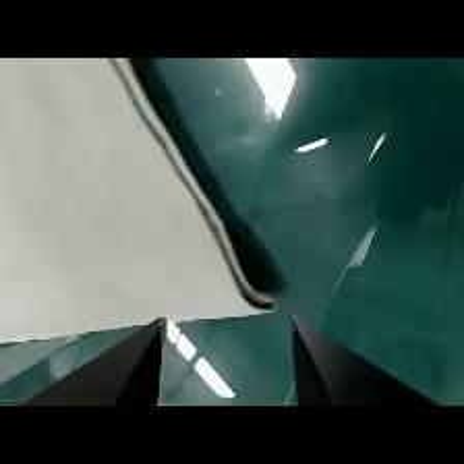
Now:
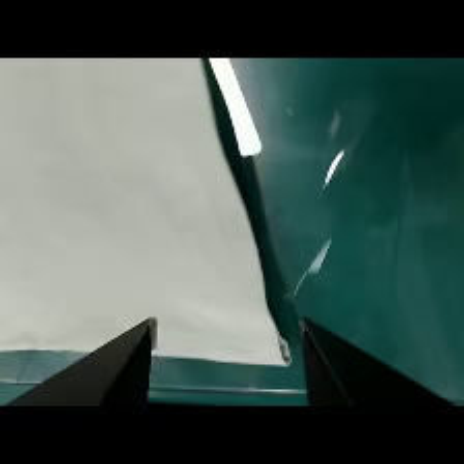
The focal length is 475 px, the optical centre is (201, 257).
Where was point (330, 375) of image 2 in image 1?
on the gripper
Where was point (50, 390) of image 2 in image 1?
on the gripper
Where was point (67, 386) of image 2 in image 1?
on the gripper
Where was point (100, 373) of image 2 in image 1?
on the gripper
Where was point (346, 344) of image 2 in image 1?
on the gripper
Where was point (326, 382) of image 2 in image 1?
on the gripper
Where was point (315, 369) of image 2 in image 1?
on the gripper
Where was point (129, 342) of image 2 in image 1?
on the gripper
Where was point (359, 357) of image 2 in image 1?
on the gripper
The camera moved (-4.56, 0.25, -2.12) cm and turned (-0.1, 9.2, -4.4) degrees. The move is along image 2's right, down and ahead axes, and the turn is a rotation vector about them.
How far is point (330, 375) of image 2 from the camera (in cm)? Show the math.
Match in image 1: it moves with the camera, so can't triangulate
Depth ≈ 13.7 cm
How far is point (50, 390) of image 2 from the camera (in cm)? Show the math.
Match in image 1: it moves with the camera, so can't triangulate
Depth ≈ 11.0 cm
